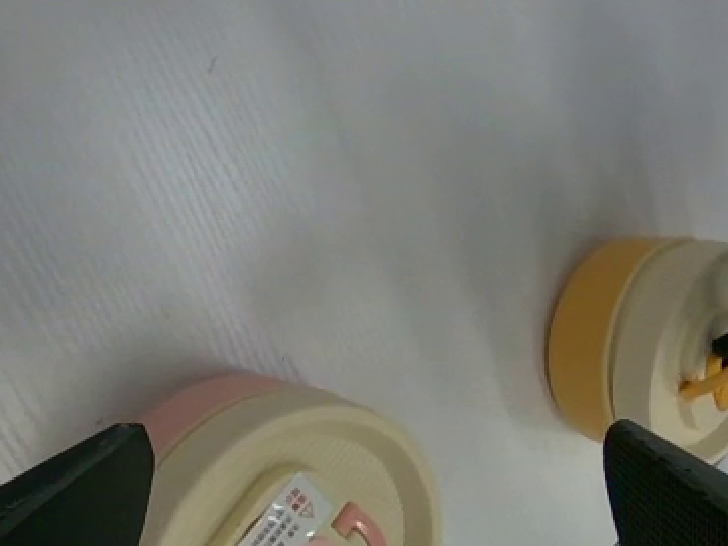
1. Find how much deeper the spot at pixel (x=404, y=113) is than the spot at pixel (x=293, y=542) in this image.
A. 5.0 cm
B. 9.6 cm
B
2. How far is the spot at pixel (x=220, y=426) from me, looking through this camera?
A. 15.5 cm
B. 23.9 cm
B
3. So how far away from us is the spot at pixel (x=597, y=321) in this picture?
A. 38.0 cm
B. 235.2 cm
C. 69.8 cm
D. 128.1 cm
A
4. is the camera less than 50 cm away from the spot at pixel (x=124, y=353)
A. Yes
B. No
A
